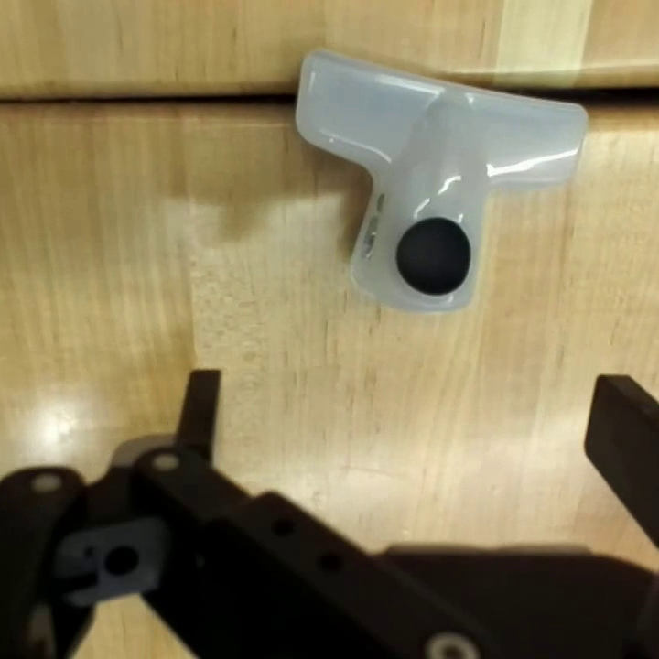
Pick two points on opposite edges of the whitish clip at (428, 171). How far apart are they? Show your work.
True span ≈ 6.5 cm
Edge pixels: (399, 308), (447, 83)
Apparent span = √((447 - 399)² + (308 - 83)²) = 230 px
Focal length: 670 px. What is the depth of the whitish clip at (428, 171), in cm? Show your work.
Depth = focal length × true span / apparent span = 670 × 6.5 / 230 = 18.9 cm
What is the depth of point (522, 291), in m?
0.24
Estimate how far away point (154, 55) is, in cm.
20.1
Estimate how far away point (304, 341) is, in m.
0.24
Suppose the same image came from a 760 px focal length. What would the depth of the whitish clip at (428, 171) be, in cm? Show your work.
Depth = focal length × true span / apparent span = 760 × 6.5 / 230 = 21.5 cm
